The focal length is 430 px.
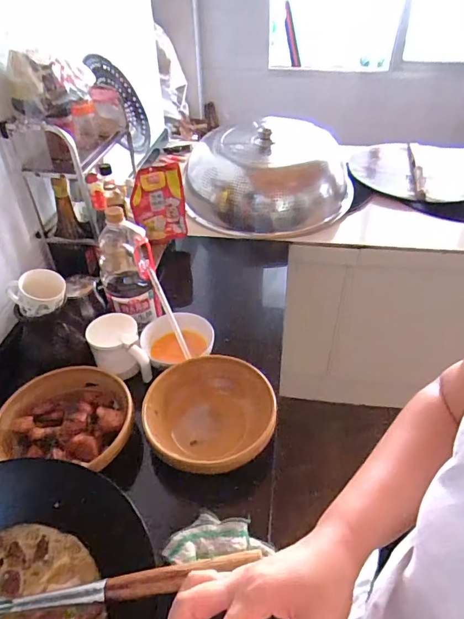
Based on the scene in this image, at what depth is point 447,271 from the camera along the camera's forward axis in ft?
4.39

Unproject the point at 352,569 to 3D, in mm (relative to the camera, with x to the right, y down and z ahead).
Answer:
(87, 187, 309)

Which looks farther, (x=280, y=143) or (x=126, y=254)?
(x=280, y=143)

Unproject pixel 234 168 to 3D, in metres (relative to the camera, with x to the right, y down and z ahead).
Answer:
(0.008, -0.426, 1.299)

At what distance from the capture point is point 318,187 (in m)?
1.34

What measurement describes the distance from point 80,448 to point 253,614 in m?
0.49

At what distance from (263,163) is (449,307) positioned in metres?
0.78

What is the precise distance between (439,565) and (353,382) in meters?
1.42

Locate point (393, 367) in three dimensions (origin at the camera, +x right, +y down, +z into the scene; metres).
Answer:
(0.597, 0.214, 1.590)

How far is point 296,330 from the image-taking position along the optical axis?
1498mm

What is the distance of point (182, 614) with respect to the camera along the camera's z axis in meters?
0.30

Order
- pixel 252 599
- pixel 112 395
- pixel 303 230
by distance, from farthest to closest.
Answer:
pixel 303 230
pixel 112 395
pixel 252 599

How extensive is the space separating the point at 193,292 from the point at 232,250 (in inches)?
7.75

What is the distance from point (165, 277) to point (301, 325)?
0.50 meters

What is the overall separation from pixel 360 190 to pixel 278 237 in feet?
1.34

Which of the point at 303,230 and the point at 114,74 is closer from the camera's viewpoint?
the point at 114,74

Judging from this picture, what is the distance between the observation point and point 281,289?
1.45m

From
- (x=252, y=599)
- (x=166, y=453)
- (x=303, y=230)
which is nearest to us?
(x=252, y=599)

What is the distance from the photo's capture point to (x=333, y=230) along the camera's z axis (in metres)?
1.36

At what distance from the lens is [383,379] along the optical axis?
1.63m

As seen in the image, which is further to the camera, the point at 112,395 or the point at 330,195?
the point at 330,195

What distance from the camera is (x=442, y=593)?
0.853 feet

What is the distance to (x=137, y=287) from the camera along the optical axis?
34.92 inches
